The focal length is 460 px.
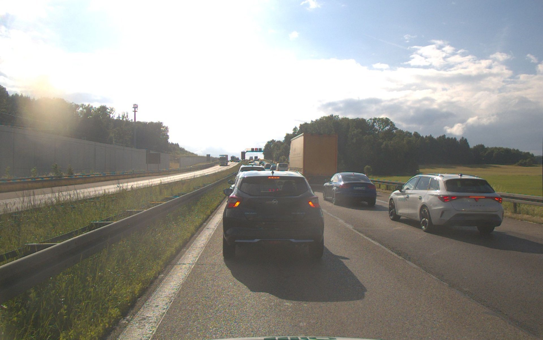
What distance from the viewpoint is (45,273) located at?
4269mm

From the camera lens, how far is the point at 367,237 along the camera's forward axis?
10353mm

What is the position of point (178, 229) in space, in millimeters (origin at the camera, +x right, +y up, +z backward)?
(-2057, -1254, -9617)

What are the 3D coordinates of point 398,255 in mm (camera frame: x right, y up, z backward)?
(2217, -1510, -8263)

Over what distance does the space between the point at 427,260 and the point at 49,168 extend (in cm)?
5704

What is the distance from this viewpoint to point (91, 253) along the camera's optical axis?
550 cm

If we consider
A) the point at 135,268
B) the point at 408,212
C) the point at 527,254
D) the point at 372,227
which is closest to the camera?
the point at 135,268

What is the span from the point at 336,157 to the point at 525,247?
24.6 metres

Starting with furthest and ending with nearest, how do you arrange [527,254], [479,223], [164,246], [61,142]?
[61,142] → [479,223] → [527,254] → [164,246]

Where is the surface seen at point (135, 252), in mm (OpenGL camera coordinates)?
(-2170, -1259, -7051)

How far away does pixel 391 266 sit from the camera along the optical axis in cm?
732

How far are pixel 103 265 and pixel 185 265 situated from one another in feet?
5.59

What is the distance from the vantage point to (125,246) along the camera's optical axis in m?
7.23

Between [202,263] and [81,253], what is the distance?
270 cm

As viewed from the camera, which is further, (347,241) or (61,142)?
(61,142)

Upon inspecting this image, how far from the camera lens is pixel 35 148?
5241cm

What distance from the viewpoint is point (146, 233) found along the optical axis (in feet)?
27.1

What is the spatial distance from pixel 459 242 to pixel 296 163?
28.5 meters

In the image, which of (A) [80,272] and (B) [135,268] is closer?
(A) [80,272]

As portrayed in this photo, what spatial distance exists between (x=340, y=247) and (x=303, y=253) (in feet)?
4.14

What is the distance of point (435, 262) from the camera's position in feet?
24.7

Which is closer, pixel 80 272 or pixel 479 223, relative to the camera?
pixel 80 272

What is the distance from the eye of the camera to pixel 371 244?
30.4 feet
